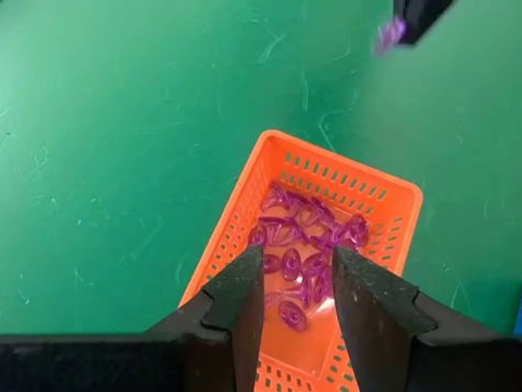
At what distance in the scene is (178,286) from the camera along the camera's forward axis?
26.0cm

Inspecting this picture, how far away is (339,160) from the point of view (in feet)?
0.76

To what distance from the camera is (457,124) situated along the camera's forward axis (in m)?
0.31

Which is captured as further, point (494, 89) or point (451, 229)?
point (494, 89)

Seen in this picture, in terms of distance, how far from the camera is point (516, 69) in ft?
1.07

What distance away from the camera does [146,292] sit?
25.9 cm

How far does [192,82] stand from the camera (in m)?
0.32

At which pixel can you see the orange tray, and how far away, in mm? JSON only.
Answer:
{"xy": [321, 245], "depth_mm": 267}

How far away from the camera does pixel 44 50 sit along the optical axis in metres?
0.32

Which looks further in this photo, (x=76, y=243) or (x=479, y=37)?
(x=479, y=37)

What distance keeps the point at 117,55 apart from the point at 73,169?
0.375 feet

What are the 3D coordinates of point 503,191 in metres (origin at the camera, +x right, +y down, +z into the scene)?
(0.203, -0.004, 0.288)

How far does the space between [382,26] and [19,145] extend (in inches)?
13.54

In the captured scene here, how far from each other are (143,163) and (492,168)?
0.29 meters

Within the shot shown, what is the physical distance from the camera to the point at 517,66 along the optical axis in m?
0.33

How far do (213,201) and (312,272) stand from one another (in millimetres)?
94

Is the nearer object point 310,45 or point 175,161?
point 175,161

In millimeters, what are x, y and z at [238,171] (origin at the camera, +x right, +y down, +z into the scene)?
(-18, -20, 290)
